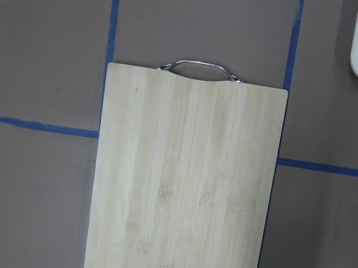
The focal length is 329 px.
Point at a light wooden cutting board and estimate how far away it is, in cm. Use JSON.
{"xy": [187, 189], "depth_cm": 45.5}
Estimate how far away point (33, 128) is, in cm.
46.4
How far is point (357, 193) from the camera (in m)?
0.452
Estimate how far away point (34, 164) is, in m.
0.470
